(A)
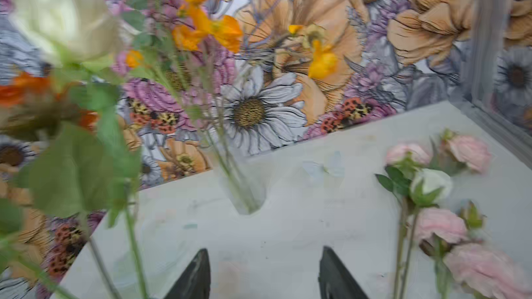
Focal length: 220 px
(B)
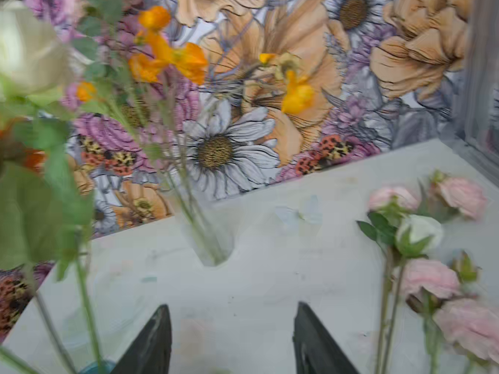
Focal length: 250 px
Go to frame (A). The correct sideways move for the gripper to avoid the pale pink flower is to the left.
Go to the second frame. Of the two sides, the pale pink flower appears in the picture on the right.
